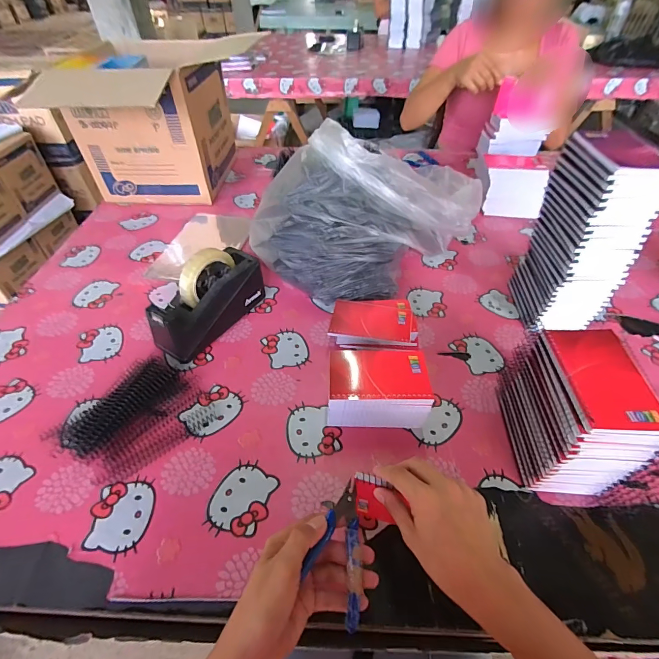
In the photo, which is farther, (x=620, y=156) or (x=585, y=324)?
(x=585, y=324)

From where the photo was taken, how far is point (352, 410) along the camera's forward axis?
479mm

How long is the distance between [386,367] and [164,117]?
75.9 cm

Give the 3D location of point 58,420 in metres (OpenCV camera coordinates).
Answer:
(-0.393, 0.132, 0.542)

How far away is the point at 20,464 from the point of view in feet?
1.621

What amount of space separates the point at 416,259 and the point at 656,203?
0.403 meters

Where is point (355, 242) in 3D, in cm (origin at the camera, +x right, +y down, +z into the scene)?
(4.6, -15.3, 65.6)

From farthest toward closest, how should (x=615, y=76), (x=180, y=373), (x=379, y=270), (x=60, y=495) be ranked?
(x=615, y=76)
(x=379, y=270)
(x=180, y=373)
(x=60, y=495)

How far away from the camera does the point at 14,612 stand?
386 millimetres

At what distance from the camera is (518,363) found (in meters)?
0.502

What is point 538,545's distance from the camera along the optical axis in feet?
1.401

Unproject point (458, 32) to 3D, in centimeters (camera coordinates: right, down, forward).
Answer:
(37.8, -87.0, 109.5)

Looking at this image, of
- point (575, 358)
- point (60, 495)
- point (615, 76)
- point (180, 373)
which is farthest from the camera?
point (615, 76)

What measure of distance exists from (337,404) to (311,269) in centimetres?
27.8

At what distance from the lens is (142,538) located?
43.5 cm

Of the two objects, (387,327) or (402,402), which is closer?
(402,402)

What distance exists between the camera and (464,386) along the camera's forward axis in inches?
22.78

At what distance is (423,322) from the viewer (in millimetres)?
673

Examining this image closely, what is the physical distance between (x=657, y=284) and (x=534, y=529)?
60.9 centimetres

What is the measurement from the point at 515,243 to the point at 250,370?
0.651 meters

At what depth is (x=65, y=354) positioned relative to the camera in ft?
2.059

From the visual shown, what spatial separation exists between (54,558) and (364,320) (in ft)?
1.641

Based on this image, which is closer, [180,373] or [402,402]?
[402,402]
